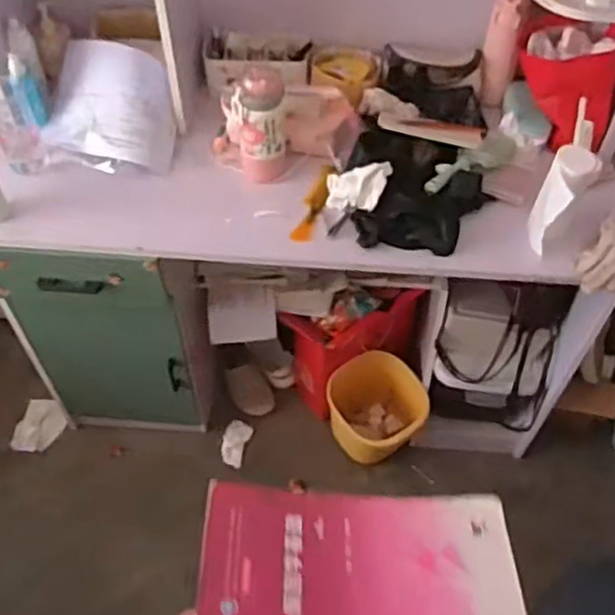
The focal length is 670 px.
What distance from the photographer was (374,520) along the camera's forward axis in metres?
0.614

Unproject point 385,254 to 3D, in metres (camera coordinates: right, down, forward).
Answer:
(0.133, -0.089, 1.148)

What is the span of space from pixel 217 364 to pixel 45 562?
0.638 meters

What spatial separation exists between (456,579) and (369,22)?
107.0 cm

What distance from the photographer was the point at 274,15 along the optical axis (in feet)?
4.297

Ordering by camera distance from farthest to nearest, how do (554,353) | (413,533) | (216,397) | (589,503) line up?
(216,397) → (589,503) → (554,353) → (413,533)

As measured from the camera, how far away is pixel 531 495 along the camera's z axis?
5.140ft

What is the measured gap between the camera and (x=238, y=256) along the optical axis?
45.18 inches

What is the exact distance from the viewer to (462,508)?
62.2 cm

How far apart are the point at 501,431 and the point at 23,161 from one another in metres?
1.190

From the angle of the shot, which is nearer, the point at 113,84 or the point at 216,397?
the point at 113,84

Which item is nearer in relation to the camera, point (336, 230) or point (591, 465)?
point (336, 230)

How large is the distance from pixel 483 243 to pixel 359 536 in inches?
26.66

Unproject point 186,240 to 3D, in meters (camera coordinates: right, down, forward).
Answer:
(-0.203, -0.112, 1.153)

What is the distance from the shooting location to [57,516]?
169.6 cm

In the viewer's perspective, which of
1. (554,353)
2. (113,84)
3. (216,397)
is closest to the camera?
(113,84)

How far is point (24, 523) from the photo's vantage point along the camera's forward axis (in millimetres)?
1690

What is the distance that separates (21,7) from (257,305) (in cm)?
70.5

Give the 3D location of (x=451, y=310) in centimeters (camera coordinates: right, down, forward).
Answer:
(30.2, 0.7, 140.0)

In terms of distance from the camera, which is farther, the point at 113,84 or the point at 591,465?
the point at 591,465

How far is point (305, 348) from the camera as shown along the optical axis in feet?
4.848

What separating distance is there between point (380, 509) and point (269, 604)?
5.28 inches

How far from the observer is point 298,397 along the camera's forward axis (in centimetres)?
172.5
